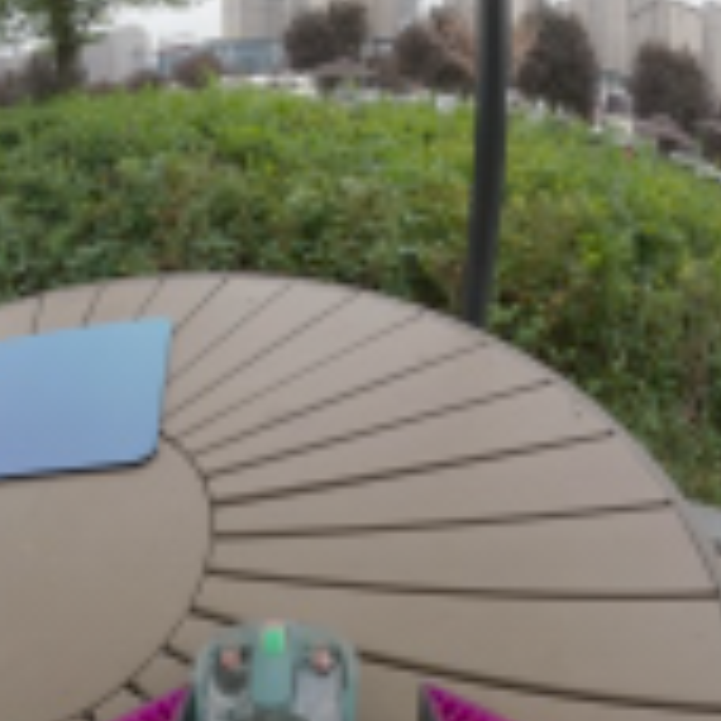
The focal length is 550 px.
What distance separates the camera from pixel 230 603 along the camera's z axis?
0.222m

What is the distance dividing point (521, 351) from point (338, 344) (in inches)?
49.91

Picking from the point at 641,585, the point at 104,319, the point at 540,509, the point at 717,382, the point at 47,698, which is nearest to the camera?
the point at 47,698

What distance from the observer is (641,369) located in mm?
1611

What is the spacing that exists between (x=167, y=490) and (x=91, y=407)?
0.108 m

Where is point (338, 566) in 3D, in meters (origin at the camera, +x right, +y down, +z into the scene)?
(-0.010, 0.095, 0.246)

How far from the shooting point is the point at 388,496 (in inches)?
11.52

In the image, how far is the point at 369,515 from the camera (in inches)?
10.97

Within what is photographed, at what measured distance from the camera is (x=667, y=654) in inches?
8.00

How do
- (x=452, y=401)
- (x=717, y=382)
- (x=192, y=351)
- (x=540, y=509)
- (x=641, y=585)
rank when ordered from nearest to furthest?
(x=641, y=585) < (x=540, y=509) < (x=452, y=401) < (x=192, y=351) < (x=717, y=382)

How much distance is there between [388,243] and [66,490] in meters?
1.389

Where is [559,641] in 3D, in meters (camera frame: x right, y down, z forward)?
(0.092, 0.119, 0.212)

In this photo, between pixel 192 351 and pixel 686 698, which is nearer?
pixel 686 698

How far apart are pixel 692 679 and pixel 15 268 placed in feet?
8.287

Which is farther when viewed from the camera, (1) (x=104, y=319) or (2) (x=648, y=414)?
(2) (x=648, y=414)

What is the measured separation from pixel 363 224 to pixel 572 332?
699mm

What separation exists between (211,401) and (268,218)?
1.508m

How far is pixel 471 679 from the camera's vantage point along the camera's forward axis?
0.195m

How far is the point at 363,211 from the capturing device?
164.8cm

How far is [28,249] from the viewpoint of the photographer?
208.0cm

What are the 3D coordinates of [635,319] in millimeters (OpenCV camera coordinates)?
(862, -170, 1594)

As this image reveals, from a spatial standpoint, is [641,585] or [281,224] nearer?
[641,585]

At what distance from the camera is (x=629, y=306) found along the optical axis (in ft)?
5.255
